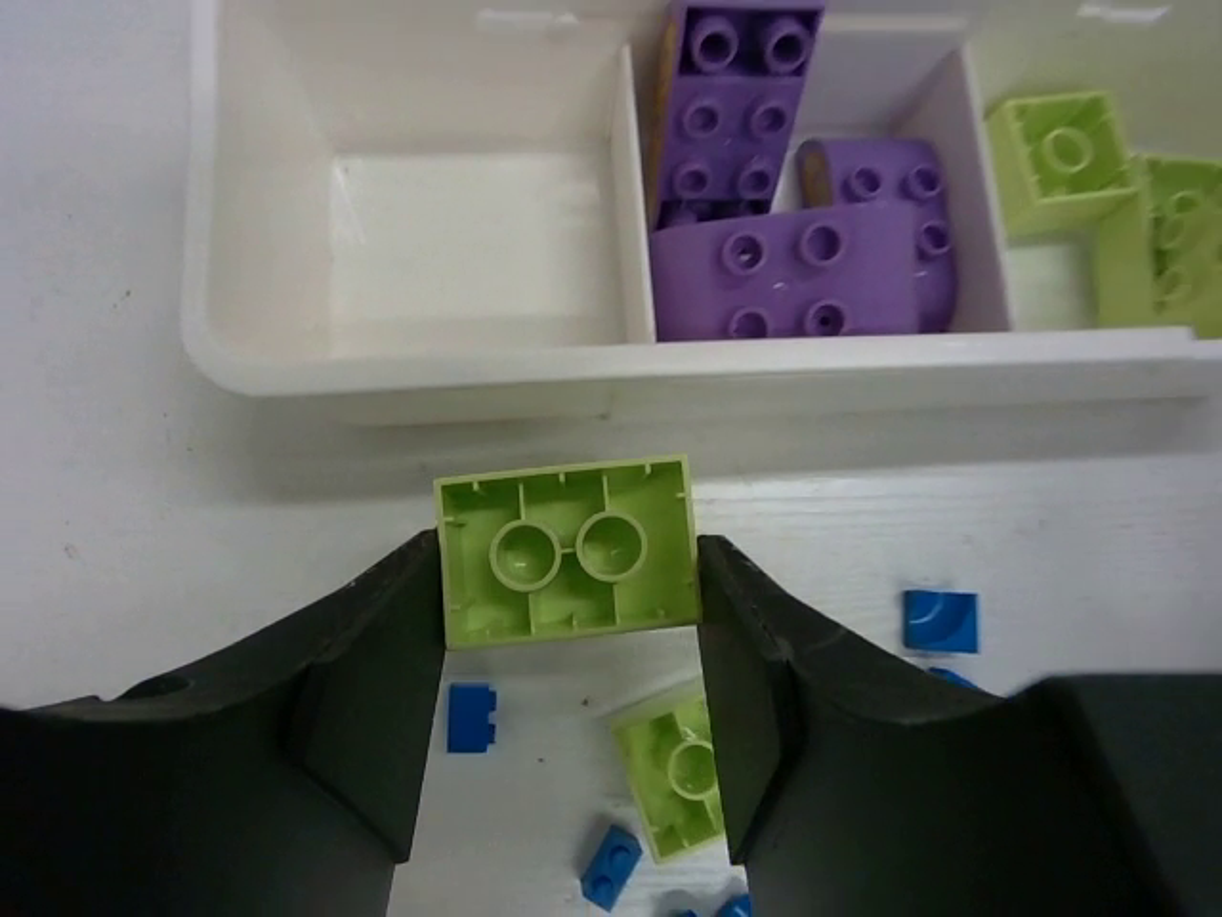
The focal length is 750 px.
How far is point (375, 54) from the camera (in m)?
0.173
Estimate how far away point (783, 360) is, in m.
0.143
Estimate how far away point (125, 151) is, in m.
0.203
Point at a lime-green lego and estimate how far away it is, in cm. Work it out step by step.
Location: (1062, 167)
Opposite edges: (1051, 96), (1075, 228)
Size in the image = sqrt((1075 - 1051)**2 + (228 - 96)**2) = 134 px
Physical size ~ 3.6 cm
Distance from the camera = focal length * physical size / size in the image = 750 * 3.6 / 134 = 20.1 cm
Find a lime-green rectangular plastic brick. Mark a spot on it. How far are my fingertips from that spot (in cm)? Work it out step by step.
Where the fingertips would meet: at (586, 551), depth ~ 14.9 cm
Lime-green rectangular plastic brick: at (575, 549), depth ~ 13.8 cm
Forward = object depth - fingertip depth = 13.8 - 14.9 = -1.1 cm
Right of the fingertips ~ -0.1 cm
Down from the fingertips ~ -0.1 cm
Distance = sqrt(forward**2 + right**2 + down**2) = sqrt((-1.1)**2 + (-0.1)**2 + (-0.1)**2) = 1.1 cm
